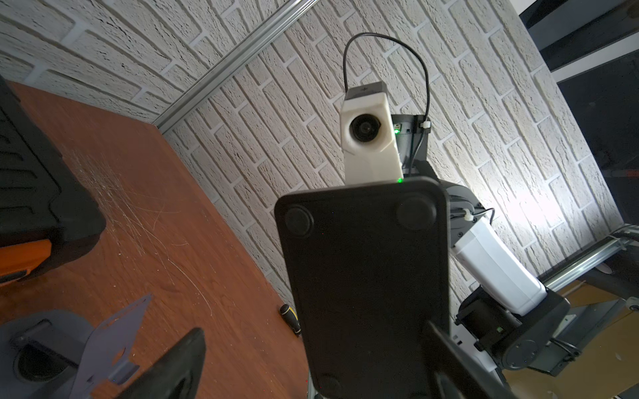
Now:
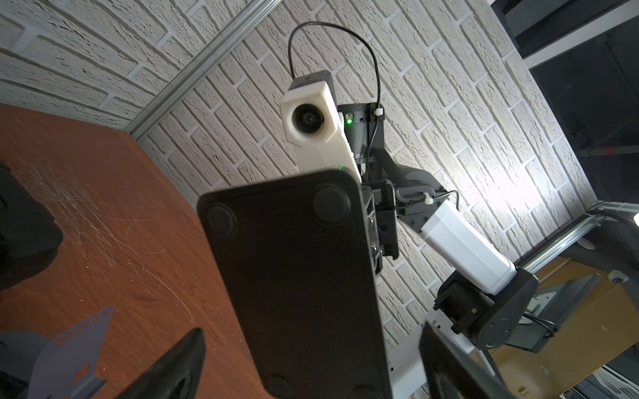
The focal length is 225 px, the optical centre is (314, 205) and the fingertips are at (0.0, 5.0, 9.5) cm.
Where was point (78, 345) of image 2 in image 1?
[120, 329]
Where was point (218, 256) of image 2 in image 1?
[289, 256]
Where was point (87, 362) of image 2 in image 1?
[124, 347]
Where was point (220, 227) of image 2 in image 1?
[296, 228]
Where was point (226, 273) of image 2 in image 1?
[294, 273]
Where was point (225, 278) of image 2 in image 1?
[291, 277]
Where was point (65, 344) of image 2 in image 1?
[111, 327]
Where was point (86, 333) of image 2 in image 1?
[127, 318]
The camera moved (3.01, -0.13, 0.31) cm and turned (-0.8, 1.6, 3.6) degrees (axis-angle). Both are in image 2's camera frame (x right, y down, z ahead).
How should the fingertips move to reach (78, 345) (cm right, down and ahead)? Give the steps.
Match in image 1: (120, 329)
Lens distortion: small
Corrected for the turn = (120, 329) rotated by (0.8, -1.6, -3.6) degrees = (119, 340)
Parallax in x = 119 - 78 = 41 px
Pixels from centre = 119 - 314 = -195 px
Depth = (focal length · move right - pixels from centre · move ahead) / parallax = (225 · 3.01 - (-195) · 0.31) / 41 = (677.25 - (-60.45)) / 41 = 737.7 / 41 = 18.0 cm
Right of the camera ≈ -19.0 cm
Down from the camera ≈ 10.5 cm
Offset = (right, down, depth) - fingertips = (-19.0, 10.5, 18.0) - (0.0, 5.0, 9.5) = (-19.0, 5.5, 8.5) cm
If I closed now, would that point be between the fingertips? no
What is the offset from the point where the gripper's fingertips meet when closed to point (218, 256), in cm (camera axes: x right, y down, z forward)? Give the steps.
Match in image 1: (289, 256)
Lens distortion: small
Corrected for the turn = (289, 256) rotated by (0.8, -1.6, -3.6) degrees = (286, 255)
Parallax in x = 286 - 218 = 68 px
Pixels from centre = 286 - 314 = -28 px
Depth = (focal length · move right - pixels from centre · move ahead) / parallax = (225 · 3.01 - (-28) · 0.31) / 68 = (677.25 - (-8.68)) / 68 = 685.93 / 68 = 10.1 cm
Right of the camera ≈ -4.3 cm
Down from the camera ≈ 2.1 cm
Offset = (right, down, depth) - fingertips = (-4.3, 2.1, 10.1) - (0.0, 5.0, 9.5) = (-4.3, -2.9, 0.6) cm
If I closed now, would that point be between the fingertips? no
